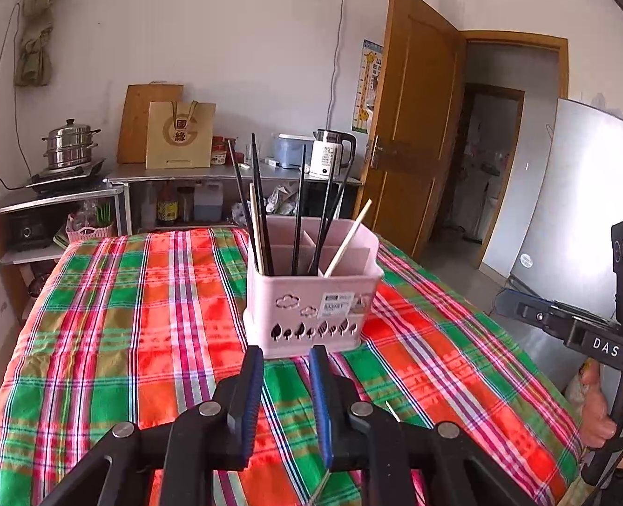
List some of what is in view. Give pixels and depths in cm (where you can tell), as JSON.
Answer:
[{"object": "pale wooden chopstick", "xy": [347, 237]}, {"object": "wooden door", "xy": [413, 126], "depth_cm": 146.7}, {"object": "paper bag", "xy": [180, 135], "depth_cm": 112.2}, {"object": "fridge", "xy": [571, 196]}, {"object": "steamer pot", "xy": [70, 145], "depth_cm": 84.4}, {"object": "plaid tablecloth", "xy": [129, 326], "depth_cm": 30.4}]

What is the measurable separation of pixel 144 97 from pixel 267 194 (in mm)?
911

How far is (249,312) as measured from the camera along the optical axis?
354 mm

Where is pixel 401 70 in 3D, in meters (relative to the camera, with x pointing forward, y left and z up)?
(1.253, -0.495, 0.979)

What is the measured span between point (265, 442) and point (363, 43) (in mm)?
2079

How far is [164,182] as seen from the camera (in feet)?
4.19

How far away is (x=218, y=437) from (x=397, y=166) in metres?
1.65

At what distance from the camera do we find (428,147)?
1.61m

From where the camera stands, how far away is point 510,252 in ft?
7.85

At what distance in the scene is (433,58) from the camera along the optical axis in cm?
131.8

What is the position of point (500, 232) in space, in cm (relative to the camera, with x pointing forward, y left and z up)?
(248.5, -194.9, 26.0)

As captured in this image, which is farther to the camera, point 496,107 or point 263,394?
point 496,107

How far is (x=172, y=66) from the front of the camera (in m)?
1.15

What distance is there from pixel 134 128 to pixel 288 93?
882mm

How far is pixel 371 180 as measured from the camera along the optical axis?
1480 mm

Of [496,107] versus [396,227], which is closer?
[396,227]

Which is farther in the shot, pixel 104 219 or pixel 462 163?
pixel 462 163

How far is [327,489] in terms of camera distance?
18.0cm
